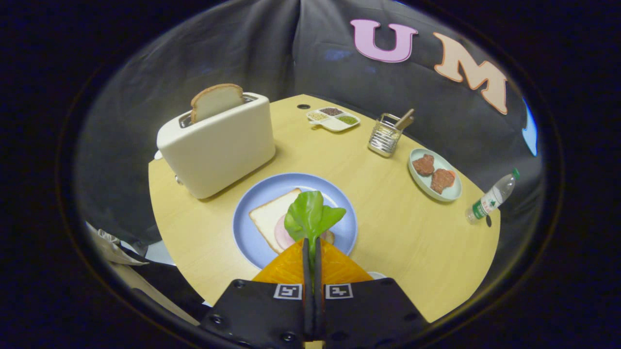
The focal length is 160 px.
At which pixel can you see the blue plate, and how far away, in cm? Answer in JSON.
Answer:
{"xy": [252, 242], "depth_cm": 22.7}

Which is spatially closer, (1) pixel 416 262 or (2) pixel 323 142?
(1) pixel 416 262

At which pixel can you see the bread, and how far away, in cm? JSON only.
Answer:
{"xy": [269, 218], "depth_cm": 24.6}

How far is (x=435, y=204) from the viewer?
12.33 inches

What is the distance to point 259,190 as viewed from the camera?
284 millimetres

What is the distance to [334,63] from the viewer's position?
0.535 metres

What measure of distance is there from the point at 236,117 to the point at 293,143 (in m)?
0.224

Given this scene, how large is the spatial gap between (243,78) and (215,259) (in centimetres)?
82.8

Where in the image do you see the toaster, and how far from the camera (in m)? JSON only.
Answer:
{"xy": [218, 145], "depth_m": 0.221}

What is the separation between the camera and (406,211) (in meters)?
0.303

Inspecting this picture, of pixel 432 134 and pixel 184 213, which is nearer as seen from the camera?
pixel 184 213

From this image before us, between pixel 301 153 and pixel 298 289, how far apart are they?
14.51 inches

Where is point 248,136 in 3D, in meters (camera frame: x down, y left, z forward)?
(-0.093, 0.119, 0.262)

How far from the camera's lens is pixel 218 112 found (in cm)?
19.9

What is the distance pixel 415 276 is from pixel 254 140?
1.435 feet

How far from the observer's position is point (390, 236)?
265 mm

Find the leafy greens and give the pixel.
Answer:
(310, 217)

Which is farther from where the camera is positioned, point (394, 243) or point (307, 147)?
point (307, 147)

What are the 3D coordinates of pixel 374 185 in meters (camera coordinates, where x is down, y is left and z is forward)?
(0.012, -0.139, 0.347)

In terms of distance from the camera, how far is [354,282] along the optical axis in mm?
65

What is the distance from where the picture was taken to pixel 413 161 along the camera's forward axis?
387 millimetres
